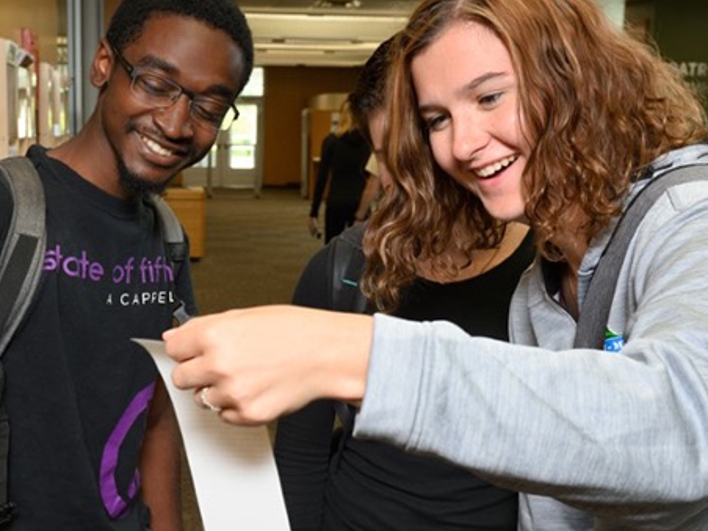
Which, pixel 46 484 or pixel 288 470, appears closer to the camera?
pixel 46 484

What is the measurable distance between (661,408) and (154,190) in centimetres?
97

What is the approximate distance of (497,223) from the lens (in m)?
1.44

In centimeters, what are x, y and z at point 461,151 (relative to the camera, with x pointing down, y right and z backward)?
(-11, 10, -106)

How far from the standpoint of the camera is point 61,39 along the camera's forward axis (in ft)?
26.3

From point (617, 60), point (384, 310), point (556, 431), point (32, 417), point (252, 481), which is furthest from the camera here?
point (384, 310)

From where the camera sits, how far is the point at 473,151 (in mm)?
1062

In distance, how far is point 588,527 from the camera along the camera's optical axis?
1.30m

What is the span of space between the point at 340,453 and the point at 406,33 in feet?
2.59

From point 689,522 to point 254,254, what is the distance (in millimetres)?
11185

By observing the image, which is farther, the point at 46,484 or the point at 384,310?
the point at 384,310

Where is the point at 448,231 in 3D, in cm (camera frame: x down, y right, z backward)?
(-4, 12, -138)

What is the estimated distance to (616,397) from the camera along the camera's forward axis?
24.7 inches

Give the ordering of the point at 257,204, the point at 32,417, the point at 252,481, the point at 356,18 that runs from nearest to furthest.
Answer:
the point at 252,481 → the point at 32,417 → the point at 356,18 → the point at 257,204

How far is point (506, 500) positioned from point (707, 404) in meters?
0.98

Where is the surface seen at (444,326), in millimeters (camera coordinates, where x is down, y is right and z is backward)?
(37, 54, -640)

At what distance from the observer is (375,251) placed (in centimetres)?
144

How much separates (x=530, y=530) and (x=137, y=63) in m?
0.82

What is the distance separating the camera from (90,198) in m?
1.39

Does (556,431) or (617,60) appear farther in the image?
(617,60)

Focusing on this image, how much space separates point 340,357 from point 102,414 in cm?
81

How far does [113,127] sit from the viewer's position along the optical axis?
1436 mm

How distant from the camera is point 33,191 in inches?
51.7
